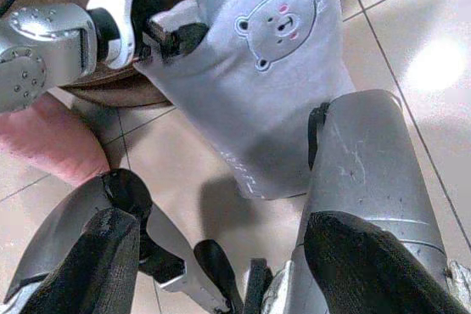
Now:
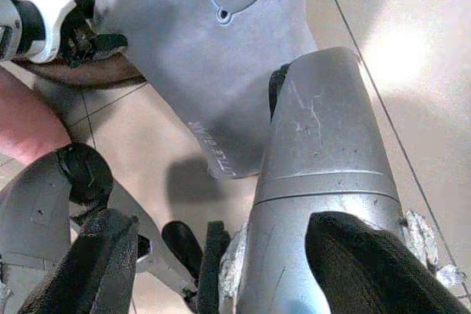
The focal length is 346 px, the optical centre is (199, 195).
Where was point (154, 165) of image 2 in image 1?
[185, 186]
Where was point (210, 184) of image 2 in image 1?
[240, 207]
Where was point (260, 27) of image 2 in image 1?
[297, 72]
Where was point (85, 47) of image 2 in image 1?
moved
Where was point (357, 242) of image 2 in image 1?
on the gripper
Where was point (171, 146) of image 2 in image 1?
[203, 168]
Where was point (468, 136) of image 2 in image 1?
out of view
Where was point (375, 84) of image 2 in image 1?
[410, 115]
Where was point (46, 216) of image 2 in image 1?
hidden
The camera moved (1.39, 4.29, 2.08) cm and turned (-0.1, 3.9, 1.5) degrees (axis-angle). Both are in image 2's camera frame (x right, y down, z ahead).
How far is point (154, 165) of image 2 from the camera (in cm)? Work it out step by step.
Match in image 1: (185, 186)
Lens distortion: small
Without the rotation = (185, 186) rotated by (0.1, -3.9, -1.5) degrees = (161, 186)
Parallax in y = 186 − 165 = 21 px
Pixels from centre = 186 − 195 = -9 px
Depth = (focal length × move down − pixels from centre × move ahead) ÷ parallax = (346 × 4.29 − (-9) × 2.08) ÷ 21 = (1484.34 − (-18.72)) ÷ 21 = 1503.06 ÷ 21 = 71.6 cm
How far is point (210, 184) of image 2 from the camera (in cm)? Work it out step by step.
Match in image 1: (240, 207)
Lens distortion: small
Without the rotation = (240, 207) rotated by (0.1, -3.9, -1.5) degrees = (217, 206)
Parallax in y = 206 − 184 = 22 px
Pixels from centre = 206 − 195 = 11 px
Depth = (focal length × move down − pixels from centre × move ahead) ÷ parallax = (346 × 4.29 − 11 × 2.08) ÷ 22 = (1484.34 − 22.88) ÷ 22 = 1461.46 ÷ 22 = 66.4 cm
